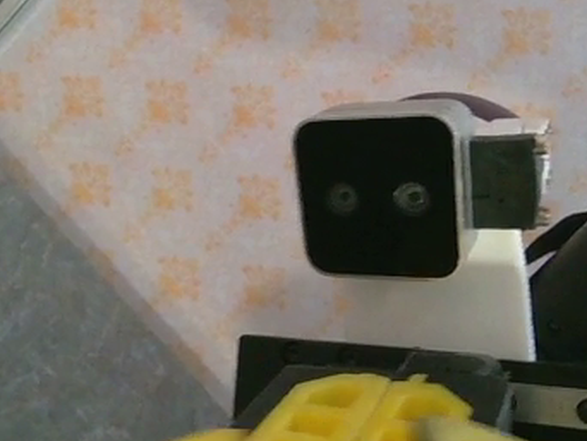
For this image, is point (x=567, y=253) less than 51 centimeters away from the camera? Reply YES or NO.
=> YES
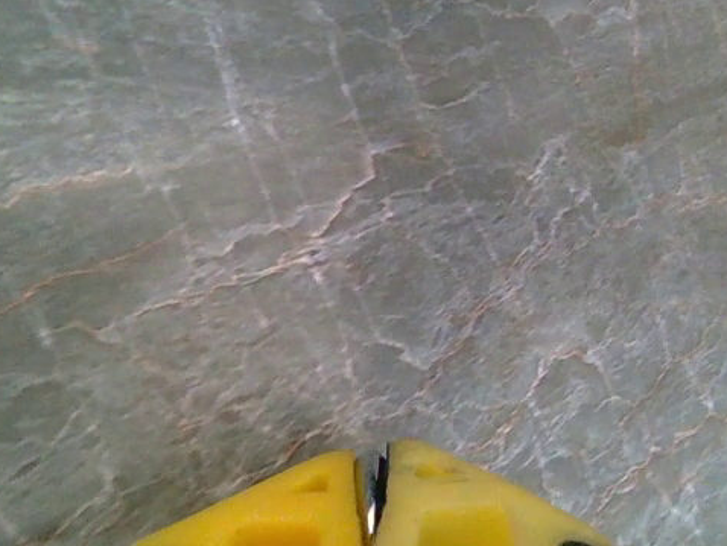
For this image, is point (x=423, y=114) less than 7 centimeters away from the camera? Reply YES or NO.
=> NO
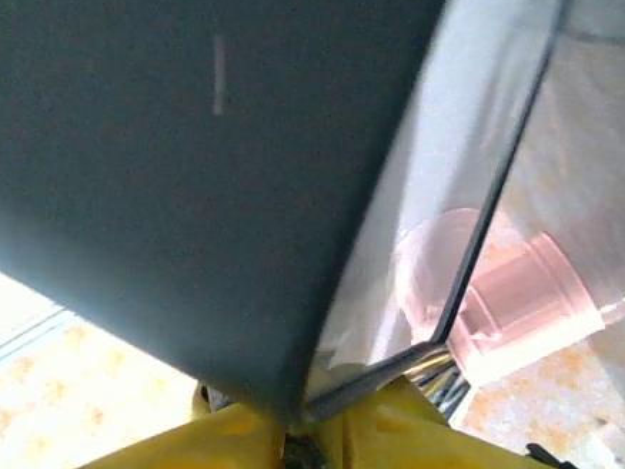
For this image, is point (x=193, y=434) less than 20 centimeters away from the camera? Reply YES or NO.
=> YES
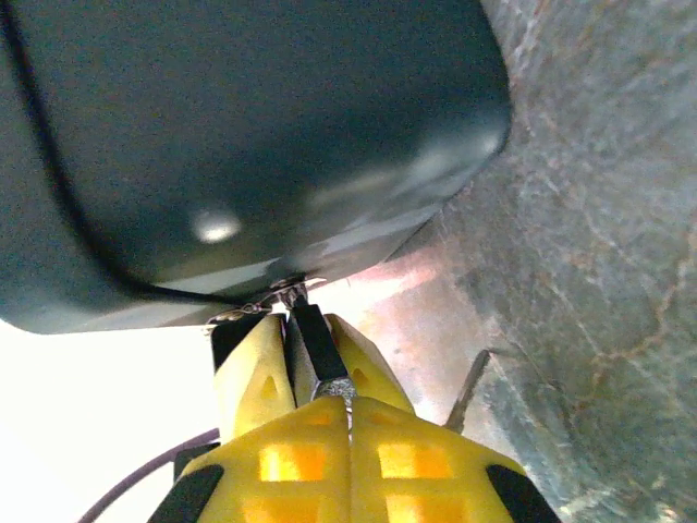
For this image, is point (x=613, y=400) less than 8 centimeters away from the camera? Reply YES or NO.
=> YES
